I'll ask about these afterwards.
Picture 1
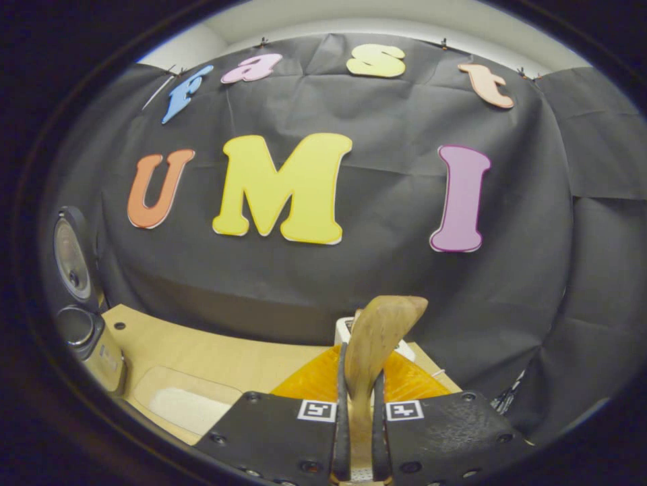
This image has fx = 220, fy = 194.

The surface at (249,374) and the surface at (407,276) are 48.3 cm apart.
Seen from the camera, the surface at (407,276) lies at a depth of 50.0 cm.
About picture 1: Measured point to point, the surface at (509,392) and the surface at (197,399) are 99.2 cm apart.
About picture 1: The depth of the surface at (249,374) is 42.8 cm.
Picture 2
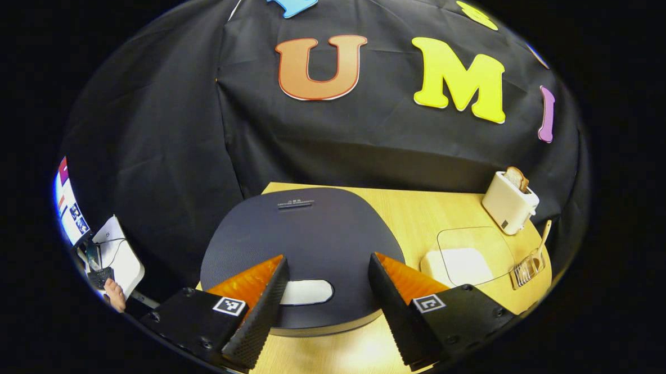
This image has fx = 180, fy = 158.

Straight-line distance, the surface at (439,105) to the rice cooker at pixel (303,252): 53.0 cm.
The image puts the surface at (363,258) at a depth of 15.4 cm.
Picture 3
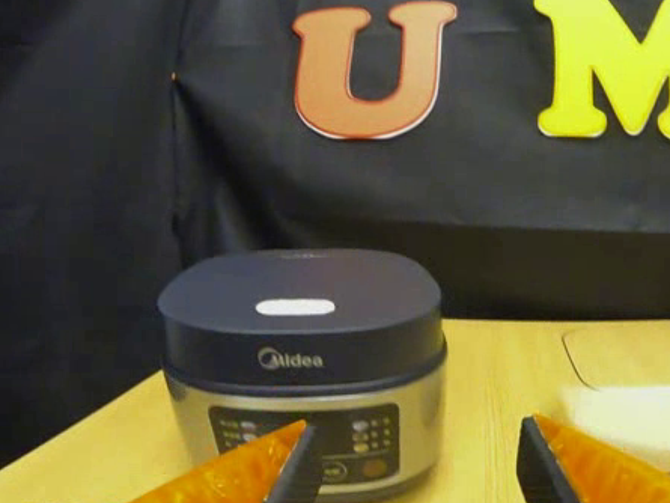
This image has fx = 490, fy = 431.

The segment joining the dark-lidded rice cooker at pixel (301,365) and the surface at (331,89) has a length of 63.7 cm.
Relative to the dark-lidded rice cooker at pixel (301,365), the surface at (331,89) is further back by 50.8 cm.
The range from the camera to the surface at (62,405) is 78.0 cm.
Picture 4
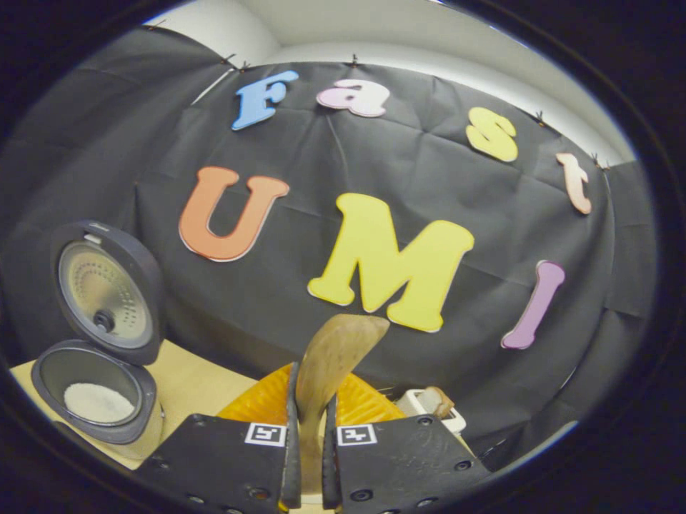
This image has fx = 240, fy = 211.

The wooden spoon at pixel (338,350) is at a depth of 8.2 cm.
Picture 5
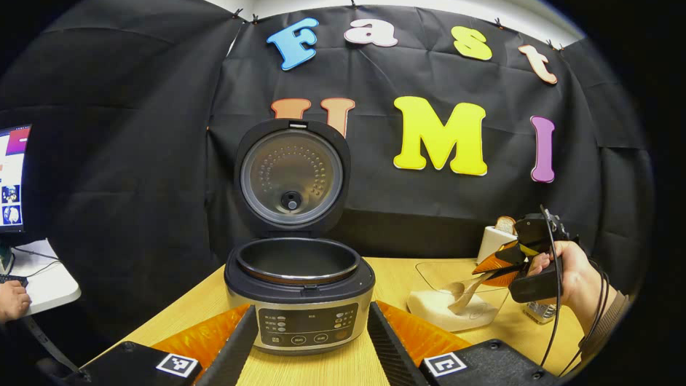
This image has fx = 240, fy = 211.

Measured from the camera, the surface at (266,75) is 80.0 cm away.
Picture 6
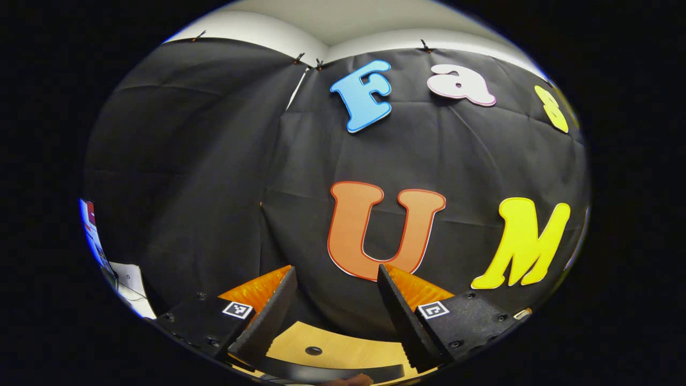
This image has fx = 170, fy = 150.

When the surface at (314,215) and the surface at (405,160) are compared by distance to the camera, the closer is the surface at (405,160).
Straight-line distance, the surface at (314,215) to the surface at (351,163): 19.4 cm.
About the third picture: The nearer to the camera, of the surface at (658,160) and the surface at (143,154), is the surface at (658,160).
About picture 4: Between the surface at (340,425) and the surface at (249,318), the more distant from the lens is the surface at (249,318).
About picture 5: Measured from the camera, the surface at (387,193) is 71.9 cm away.
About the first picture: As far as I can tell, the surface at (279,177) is 52.3 cm from the camera.
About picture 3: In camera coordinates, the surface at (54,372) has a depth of 77.3 cm.
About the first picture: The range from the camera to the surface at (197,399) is 29.3 cm.
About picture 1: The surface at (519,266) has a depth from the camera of 44.3 cm.
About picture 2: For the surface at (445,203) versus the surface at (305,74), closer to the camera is the surface at (305,74).
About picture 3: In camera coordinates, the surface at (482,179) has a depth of 69.4 cm.
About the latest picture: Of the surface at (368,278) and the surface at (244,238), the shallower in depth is the surface at (368,278).
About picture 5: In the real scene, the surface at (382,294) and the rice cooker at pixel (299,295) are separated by 31.7 cm, point to point.
